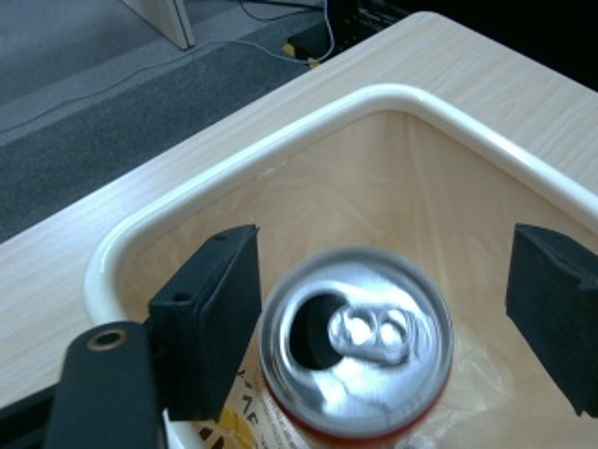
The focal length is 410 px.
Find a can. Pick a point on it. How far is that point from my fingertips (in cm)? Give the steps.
Where the fingertips would meet: pixel (389, 251), depth: about 11.4 cm
Can: pixel (355, 337), depth: about 11.3 cm
Ahead = object depth - fingertip depth = 11.3 - 11.4 = -0.1 cm
Right of the fingertips: about -0.9 cm
Down from the fingertips: about 2.4 cm
Distance = sqrt(ahead^2 + right^2 + down^2) = sqrt((-0.1)^2 + (-0.9)^2 + 2.4^2) = 2.6 cm
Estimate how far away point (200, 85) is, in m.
1.40
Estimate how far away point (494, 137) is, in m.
0.17
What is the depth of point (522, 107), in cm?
39.9
